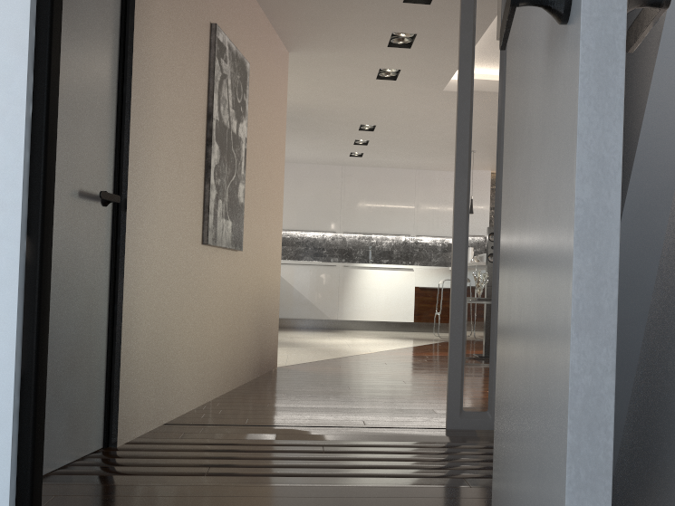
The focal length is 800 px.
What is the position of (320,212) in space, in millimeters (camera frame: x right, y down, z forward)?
(-253, -619, 12232)

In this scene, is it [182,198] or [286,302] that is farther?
[286,302]

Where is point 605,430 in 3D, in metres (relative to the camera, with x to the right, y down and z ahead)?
(0.23, 0.15, 0.68)

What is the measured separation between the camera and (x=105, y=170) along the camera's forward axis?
3.12m

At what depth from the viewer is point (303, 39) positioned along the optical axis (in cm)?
606

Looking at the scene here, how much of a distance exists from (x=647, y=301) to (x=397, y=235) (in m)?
11.3

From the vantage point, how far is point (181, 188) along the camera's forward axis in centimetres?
388

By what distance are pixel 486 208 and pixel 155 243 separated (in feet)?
5.05

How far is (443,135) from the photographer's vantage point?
9.48 m

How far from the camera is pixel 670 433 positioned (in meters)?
0.98

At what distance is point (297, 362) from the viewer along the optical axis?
6.75 m

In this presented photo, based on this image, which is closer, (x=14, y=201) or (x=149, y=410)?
(x=14, y=201)

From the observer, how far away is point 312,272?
38.8ft

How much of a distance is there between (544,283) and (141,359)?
2775 mm

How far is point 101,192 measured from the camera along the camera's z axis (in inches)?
116

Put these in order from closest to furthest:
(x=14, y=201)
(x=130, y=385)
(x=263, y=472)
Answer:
1. (x=14, y=201)
2. (x=263, y=472)
3. (x=130, y=385)

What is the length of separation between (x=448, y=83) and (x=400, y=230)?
5057 millimetres

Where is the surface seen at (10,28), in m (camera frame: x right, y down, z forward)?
(-0.61, -0.42, 1.55)

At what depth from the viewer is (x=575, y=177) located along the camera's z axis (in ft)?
2.27

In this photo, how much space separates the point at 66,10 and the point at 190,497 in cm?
166

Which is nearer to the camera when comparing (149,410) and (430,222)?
(149,410)

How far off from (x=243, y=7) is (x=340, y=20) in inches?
34.2

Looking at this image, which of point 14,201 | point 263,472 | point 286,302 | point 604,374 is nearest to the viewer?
point 604,374
